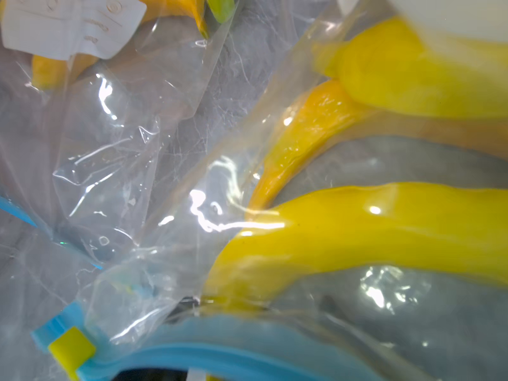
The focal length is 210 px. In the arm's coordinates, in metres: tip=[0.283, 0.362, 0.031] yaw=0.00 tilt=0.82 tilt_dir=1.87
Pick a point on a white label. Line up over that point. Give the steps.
White label: at (70, 29)
Where the gripper would land: (268, 300)
Offset right in the image: about -0.129 m
Offset up in the image: about 0.162 m
Image right, in the arm's axes = (cos(yaw), sin(yaw)) = (cos(0.00), sin(0.00)) = (1.000, 0.000)
Image up, in the arm's axes = (-sin(yaw), cos(yaw)) = (0.000, 1.000)
Move = offset right * image right + offset up * image up = -0.129 * (1.000, 0.000) + 0.162 * (0.000, 1.000) = (-0.129, 0.162) m
Goal = tip + move = (0.283, 0.362) + (-0.129, 0.162) = (0.154, 0.524) m
Length of the move = sqrt((-0.129)^2 + 0.162^2) = 0.207 m
Lined up before moving (within 0.02 m)? 0.207 >= 0.02, so no
